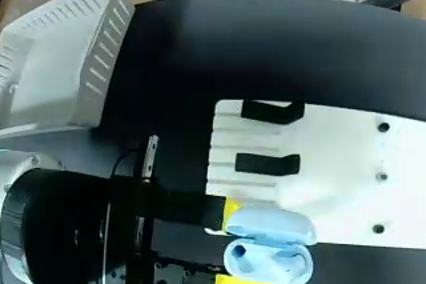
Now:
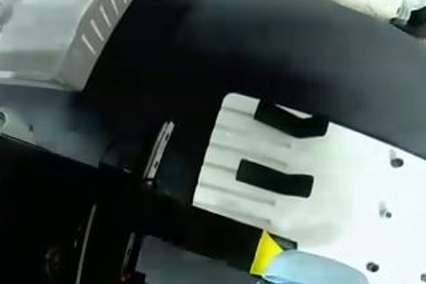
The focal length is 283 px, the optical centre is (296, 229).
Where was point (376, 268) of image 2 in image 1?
[381, 229]
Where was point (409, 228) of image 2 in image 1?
[410, 187]
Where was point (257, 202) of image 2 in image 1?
[259, 187]
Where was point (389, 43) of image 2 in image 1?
[357, 19]
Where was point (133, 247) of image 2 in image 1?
[144, 229]
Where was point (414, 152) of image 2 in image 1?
[401, 114]
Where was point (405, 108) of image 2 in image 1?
[384, 76]
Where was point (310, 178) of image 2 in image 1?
[297, 156]
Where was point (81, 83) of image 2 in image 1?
[96, 120]
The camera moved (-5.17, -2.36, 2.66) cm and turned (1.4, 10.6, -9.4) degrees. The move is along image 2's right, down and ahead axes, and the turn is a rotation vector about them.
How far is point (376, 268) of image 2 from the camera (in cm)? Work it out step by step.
Same point in image 1: (381, 229)
Lens distortion: small
Without the rotation = (381, 229) rotated by (-1.4, -10.6, 9.4) degrees = (325, 245)
Shift in x = 325 − 376 = -51 px
Pixels from centre = 325 − 296 = 29 px
Depth = (focal length × move right − pixels from centre × move ahead) ÷ shift = (283 × (-5.17) − 29 × 2.66) ÷ (-51) = (-1463.11 − 77.14) ÷ (-51) = -1540.25 ÷ (-51) = 30.2 cm
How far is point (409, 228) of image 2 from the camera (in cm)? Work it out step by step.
Same point in image 1: (410, 187)
Lens distortion: too large to triangulate
Depth ≈ 31.3 cm
